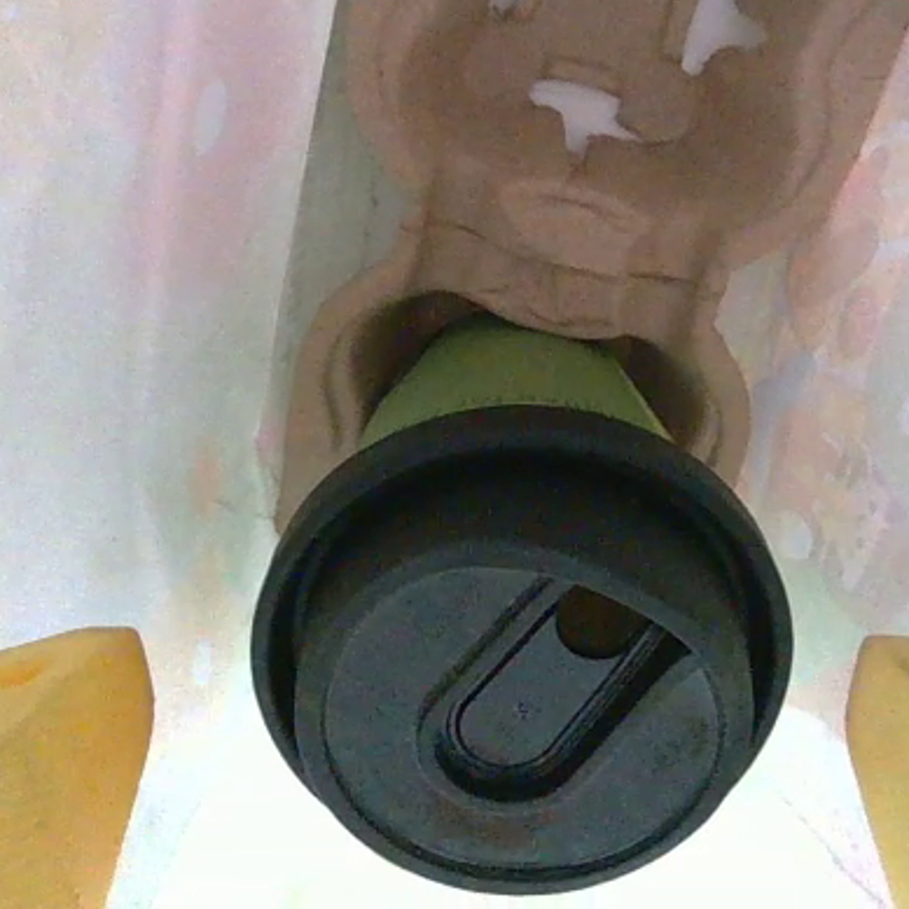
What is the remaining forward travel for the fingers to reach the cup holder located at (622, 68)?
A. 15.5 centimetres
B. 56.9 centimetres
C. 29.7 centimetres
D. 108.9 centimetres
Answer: A
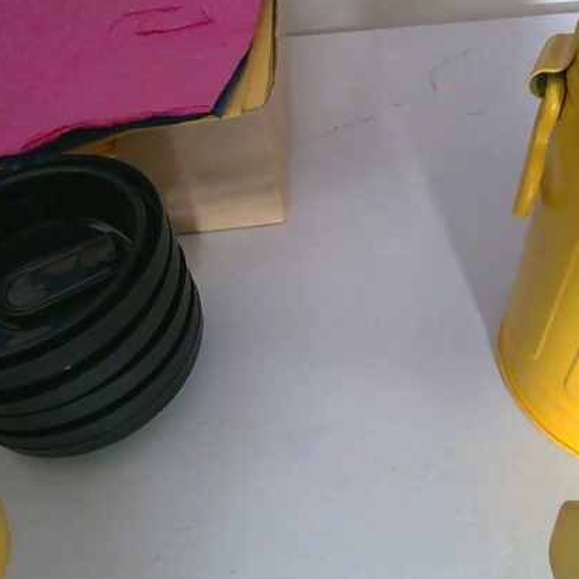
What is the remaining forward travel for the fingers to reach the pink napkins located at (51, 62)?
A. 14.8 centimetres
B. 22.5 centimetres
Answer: B
